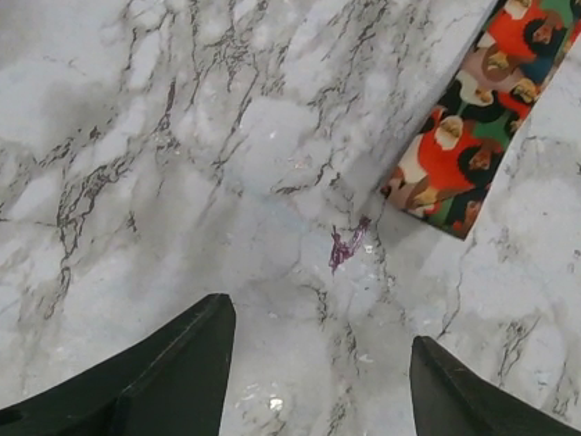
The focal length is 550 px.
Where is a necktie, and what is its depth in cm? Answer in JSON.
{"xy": [440, 181], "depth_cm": 21.1}
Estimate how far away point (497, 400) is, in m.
0.101
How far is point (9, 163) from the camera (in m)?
0.200
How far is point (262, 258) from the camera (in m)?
0.227
